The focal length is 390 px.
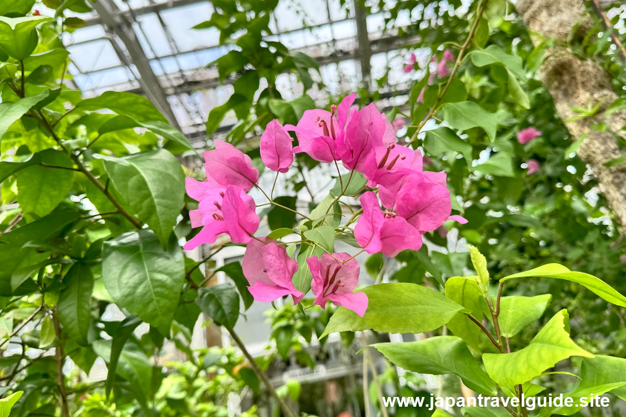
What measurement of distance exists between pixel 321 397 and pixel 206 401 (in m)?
1.91

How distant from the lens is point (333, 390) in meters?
3.66

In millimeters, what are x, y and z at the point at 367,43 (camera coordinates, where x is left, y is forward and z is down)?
(-605, 4387, -1851)

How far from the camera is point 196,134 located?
564 centimetres

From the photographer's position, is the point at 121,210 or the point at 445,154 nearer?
the point at 121,210

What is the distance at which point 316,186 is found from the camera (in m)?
4.58

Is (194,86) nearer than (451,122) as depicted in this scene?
No

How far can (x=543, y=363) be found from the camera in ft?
0.82

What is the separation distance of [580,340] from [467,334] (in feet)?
3.69

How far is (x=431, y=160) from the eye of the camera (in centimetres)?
119

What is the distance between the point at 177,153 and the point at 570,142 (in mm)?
1248

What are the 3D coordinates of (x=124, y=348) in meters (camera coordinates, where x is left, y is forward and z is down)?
(0.33, 0.68, 0.24)

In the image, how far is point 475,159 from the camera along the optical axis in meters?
1.07

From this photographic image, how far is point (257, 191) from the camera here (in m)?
4.81

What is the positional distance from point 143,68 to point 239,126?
4.28 meters

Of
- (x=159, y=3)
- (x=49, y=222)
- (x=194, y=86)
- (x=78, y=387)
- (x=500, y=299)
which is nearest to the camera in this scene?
(x=500, y=299)

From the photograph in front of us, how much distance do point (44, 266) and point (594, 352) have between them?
1.33 metres

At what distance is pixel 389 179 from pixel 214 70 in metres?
4.84

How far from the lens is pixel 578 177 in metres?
1.26

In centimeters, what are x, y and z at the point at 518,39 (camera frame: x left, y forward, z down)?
(-106, 203, -88)

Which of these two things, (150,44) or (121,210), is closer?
(121,210)

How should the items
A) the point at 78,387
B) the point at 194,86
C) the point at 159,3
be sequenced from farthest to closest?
the point at 194,86 → the point at 159,3 → the point at 78,387

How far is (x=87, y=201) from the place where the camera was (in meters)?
0.86
